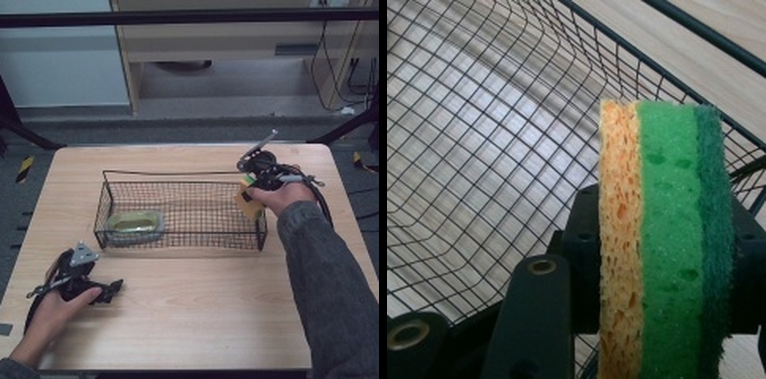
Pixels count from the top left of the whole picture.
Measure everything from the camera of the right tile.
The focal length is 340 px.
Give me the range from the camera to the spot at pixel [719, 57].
220 millimeters

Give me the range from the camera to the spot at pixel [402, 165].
227 millimeters

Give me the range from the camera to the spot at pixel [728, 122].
138 millimeters

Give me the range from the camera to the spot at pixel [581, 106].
222 millimeters

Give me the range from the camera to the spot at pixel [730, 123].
138 millimeters

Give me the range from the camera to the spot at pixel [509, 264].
210 millimeters

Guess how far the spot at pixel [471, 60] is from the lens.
235 millimeters

